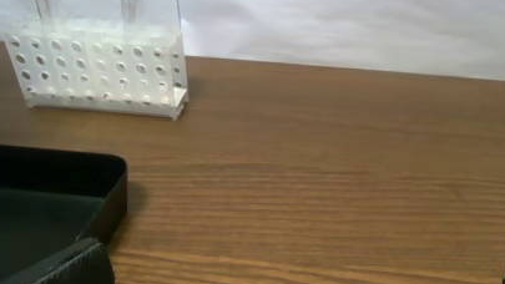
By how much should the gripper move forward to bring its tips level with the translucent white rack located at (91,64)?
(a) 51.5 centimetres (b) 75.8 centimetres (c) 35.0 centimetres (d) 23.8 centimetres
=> c
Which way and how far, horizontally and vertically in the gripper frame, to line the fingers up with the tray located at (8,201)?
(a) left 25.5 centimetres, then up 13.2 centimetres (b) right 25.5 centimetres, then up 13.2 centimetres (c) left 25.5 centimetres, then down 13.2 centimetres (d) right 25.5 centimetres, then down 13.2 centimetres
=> c
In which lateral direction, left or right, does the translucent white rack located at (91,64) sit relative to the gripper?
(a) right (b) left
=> b
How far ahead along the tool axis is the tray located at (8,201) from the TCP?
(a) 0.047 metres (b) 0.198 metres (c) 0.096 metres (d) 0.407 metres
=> b
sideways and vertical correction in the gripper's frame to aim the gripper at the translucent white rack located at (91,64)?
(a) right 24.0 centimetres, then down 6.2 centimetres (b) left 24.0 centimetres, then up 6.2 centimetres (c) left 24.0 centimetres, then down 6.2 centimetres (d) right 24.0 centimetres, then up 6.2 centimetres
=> c
